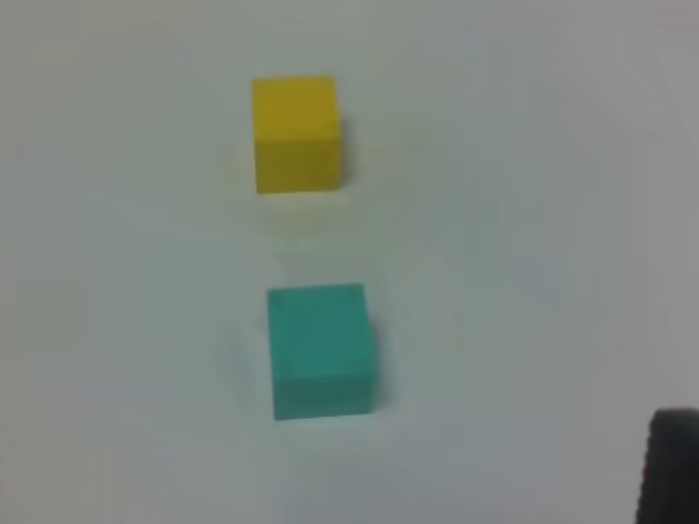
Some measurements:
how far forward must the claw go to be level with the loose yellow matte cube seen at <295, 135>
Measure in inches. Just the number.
11.6

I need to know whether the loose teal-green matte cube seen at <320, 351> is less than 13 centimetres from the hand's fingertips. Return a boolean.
false

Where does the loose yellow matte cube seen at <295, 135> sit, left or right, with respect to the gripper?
right

